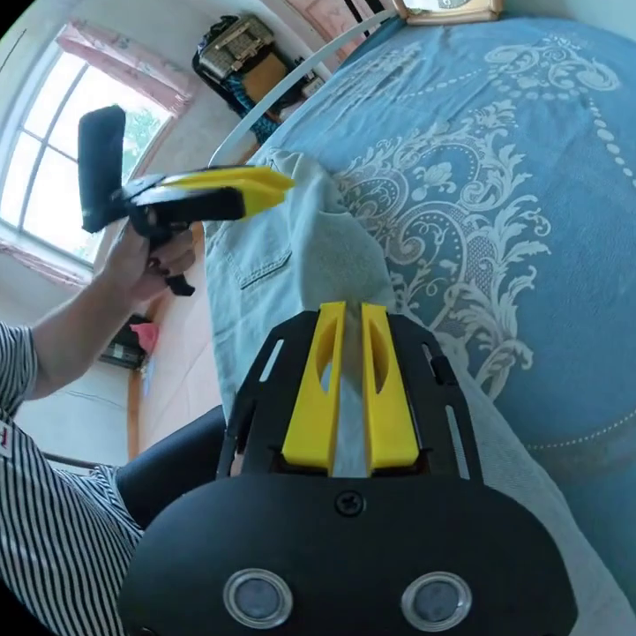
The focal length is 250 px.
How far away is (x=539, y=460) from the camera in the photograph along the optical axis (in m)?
0.14

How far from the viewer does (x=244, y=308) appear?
0.47 metres

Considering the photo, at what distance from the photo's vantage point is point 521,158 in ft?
0.72

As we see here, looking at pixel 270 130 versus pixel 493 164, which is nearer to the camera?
pixel 493 164

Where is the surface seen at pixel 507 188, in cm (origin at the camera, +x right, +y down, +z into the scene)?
(23.6, -16.6, 22.9)

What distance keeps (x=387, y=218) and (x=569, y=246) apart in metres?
0.25

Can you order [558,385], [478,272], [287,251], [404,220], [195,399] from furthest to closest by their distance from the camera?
[195,399], [287,251], [404,220], [478,272], [558,385]

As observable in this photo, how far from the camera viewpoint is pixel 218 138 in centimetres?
287.7

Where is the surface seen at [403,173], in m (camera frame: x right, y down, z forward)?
(0.135, -0.239, 0.351)

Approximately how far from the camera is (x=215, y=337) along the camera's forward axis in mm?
494

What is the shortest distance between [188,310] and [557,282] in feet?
11.18

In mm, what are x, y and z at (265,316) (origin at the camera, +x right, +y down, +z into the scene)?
(-90, -3, 417)

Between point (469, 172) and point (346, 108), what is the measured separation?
51.9cm

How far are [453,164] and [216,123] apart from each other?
3.82 meters

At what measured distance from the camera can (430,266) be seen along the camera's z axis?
10.99 inches

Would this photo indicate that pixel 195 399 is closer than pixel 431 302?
No

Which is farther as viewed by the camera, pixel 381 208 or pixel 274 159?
pixel 274 159

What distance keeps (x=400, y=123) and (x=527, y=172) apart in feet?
0.98

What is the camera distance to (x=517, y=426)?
0.17 metres

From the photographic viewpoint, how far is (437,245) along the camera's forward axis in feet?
0.92

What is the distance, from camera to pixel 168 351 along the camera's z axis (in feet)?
10.29

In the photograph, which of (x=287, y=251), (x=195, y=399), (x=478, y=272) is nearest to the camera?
(x=478, y=272)

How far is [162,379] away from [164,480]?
3214 mm
